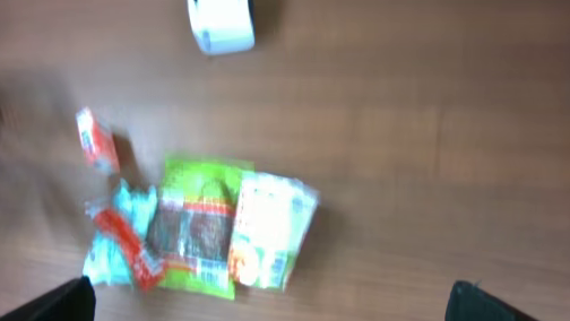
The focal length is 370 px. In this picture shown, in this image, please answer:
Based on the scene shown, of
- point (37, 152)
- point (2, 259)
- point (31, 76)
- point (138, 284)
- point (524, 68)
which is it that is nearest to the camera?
point (138, 284)

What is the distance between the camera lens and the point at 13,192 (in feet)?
1.81

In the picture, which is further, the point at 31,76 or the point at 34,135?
the point at 31,76

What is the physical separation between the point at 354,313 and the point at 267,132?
25.2 centimetres

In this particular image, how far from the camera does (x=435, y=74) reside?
492mm

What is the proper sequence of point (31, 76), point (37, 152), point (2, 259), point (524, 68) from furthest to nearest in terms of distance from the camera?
point (31, 76) → point (37, 152) → point (2, 259) → point (524, 68)

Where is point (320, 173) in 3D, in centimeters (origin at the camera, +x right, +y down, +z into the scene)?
(4.5, 1.7, 47.1)

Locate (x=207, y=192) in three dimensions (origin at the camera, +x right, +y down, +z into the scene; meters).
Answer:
(-0.097, 0.040, 0.453)

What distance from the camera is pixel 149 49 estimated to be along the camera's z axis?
60.5 centimetres

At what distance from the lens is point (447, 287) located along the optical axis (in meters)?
0.40

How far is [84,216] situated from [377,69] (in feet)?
1.52

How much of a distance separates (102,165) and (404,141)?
407 millimetres

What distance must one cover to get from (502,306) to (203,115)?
1.634 feet

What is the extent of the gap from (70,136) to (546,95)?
67.2cm

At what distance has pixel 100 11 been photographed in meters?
0.66

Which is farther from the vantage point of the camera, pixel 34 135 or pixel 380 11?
pixel 34 135

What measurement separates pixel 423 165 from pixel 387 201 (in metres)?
0.06

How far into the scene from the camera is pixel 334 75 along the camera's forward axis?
20.49 inches

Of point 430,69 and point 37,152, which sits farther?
point 37,152

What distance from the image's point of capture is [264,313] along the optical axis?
0.42m

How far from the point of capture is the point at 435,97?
1.575ft

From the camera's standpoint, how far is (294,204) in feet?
1.25

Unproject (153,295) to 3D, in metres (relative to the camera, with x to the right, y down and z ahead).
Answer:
(-0.167, 0.171, 0.454)
